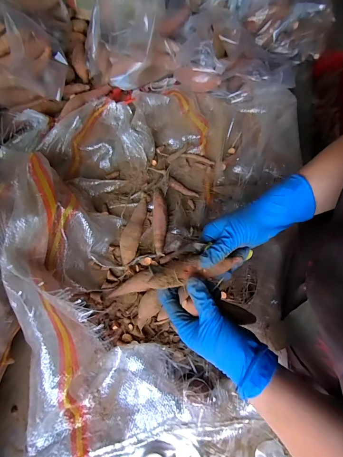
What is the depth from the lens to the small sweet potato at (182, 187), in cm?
49.5
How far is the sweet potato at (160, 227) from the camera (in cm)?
46.7
